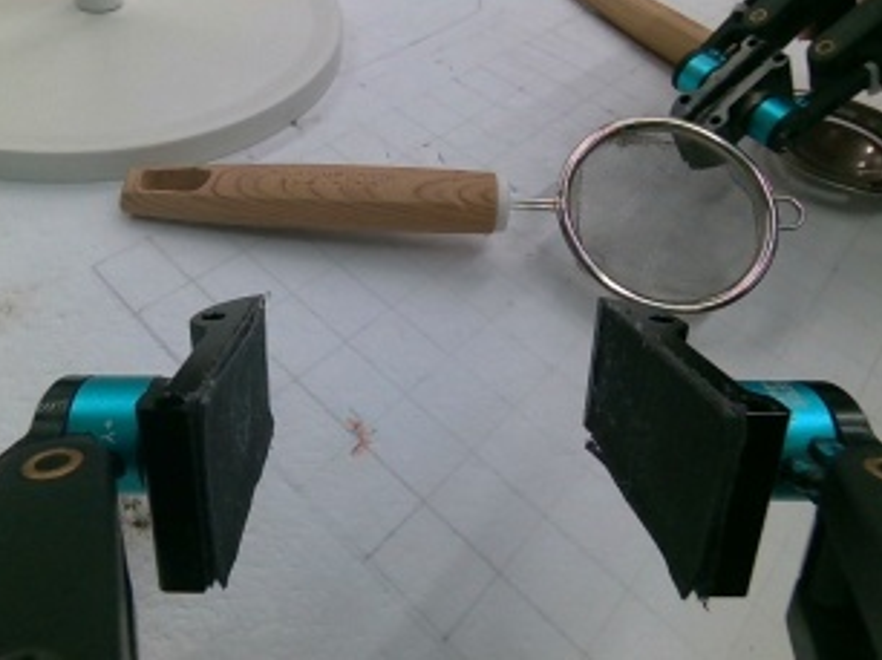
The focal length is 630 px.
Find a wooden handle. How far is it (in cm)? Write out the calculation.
Location: (306, 197)
Endpoints: (122, 192), (499, 201)
Size in the image = sqrt((499 - 122)**2 + (201 - 192)**2) = 377 px
Actual size ~ 11.9 cm
Depth = focal length * actual size / size in the image = 630 * 11.9 / 377 = 19.9 cm
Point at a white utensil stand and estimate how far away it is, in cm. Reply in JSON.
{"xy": [15, 73], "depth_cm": 23.0}
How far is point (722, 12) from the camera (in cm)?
35.7
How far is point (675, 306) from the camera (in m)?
0.190
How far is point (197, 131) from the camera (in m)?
0.219
